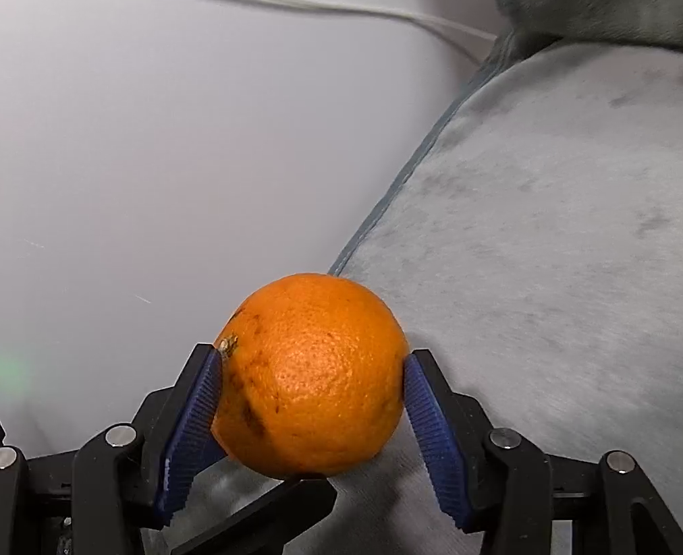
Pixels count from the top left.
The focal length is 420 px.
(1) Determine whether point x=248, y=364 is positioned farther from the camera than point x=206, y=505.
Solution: No
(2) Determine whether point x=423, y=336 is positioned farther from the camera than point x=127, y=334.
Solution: No
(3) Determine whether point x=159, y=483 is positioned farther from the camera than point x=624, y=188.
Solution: No
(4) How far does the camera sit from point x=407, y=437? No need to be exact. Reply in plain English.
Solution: Depth: 6 inches.
